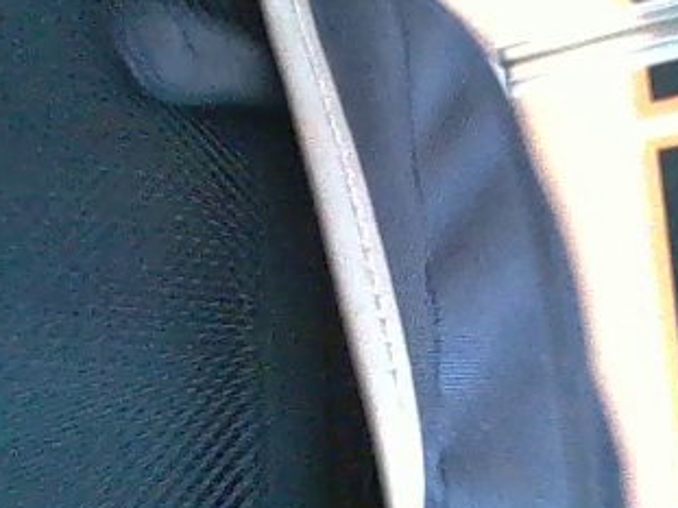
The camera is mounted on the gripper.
Q: how far the point at (594, 230) from the point at (596, 134)
[cm] No need to be exact.
A: 9
Q: Camera-to-point at (594, 230) range, in cm? No need to be exact.
A: 79
Q: Find the distance between the point at (596, 134) and the camera. [cm] No need to be exact.
A: 79
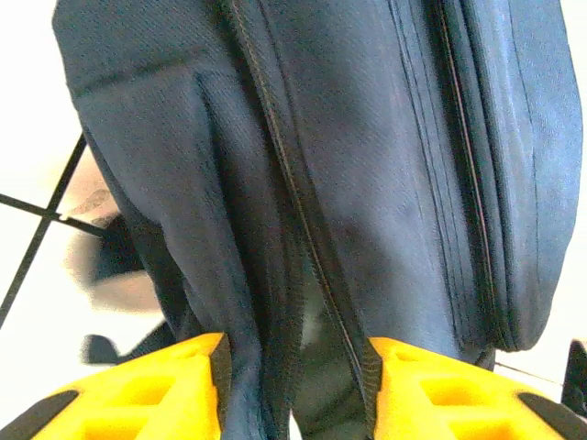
Q: how far the point at (82, 301) from the point at (427, 363)
[cm] No need to be exact.
A: 16
Q: Camera-to-point at (209, 379) range, in cm? No need to be exact.
A: 8
Q: Find the distance between the point at (233, 87) and the camera. [cm] No need to be exact.
A: 8
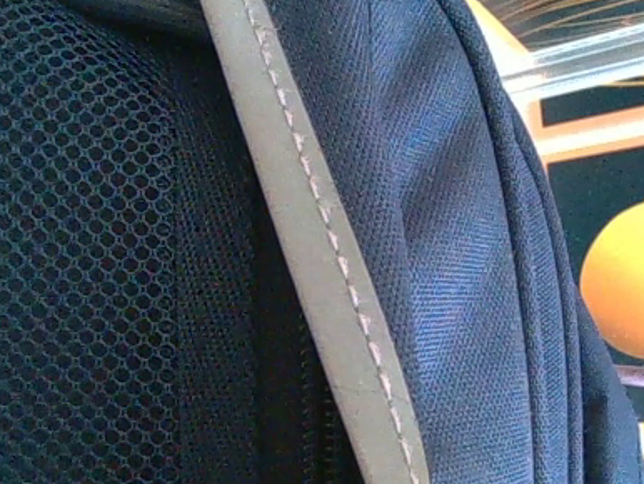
Q: how far the point at (331, 476) from the point at (407, 286)
[cm] No need to be exact.
A: 3
Q: Camera-to-point at (407, 286) range, in cm? No need to be exact.
A: 9
Q: Find the distance between the point at (272, 401) and the camera. [cm] No need to be exact.
A: 9
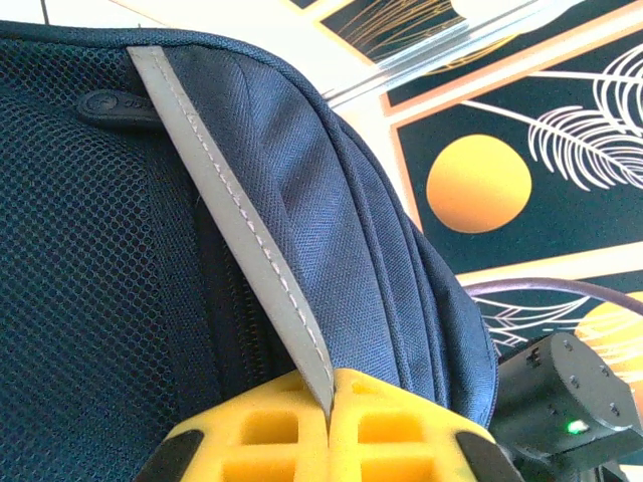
Q: how far the point at (461, 228) from the point at (243, 287)
[cm] No need to be exact.
A: 71
Q: Camera-to-point at (286, 429) range, in cm? No need to be exact.
A: 7
Q: Find the distance between the point at (461, 228) and the camera. [cm] No need to be exact.
A: 74
